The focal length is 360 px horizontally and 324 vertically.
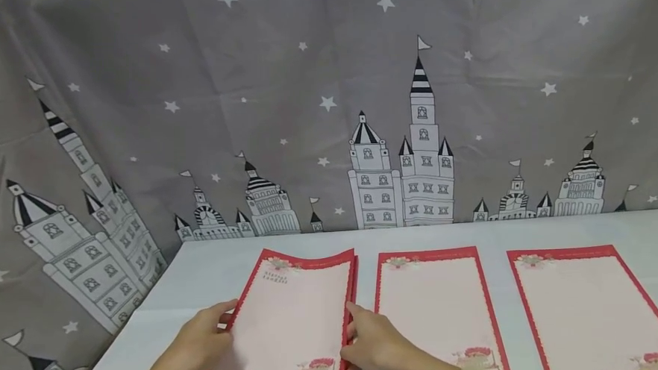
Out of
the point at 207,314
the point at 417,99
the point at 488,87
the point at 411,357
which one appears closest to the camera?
the point at 411,357

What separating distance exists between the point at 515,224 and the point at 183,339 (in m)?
0.548

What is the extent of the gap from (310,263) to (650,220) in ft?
1.964

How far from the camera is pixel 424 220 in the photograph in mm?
674

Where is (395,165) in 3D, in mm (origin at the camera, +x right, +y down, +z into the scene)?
(117, -39, 624)

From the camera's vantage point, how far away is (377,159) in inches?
24.60

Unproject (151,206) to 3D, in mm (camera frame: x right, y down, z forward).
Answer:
(-314, 46, 713)

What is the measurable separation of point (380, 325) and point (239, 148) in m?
0.403

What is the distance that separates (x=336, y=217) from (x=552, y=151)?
0.406 m

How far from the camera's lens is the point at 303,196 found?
0.698 m

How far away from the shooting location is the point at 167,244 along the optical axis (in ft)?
2.458

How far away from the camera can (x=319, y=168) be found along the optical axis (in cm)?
65.9

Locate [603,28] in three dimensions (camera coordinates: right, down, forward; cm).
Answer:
(35.1, -22.6, 42.3)

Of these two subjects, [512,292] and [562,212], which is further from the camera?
[562,212]

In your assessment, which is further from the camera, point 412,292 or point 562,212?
point 562,212

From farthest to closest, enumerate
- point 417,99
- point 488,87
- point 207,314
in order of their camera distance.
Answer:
point 417,99, point 488,87, point 207,314

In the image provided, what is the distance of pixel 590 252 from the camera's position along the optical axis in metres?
0.511

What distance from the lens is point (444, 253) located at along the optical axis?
1.926 ft

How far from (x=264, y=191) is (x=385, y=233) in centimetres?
23.9

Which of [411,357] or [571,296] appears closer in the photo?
[411,357]

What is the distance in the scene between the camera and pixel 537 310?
44.8 cm

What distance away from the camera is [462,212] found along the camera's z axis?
64.1cm

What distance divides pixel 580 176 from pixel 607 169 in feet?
0.153
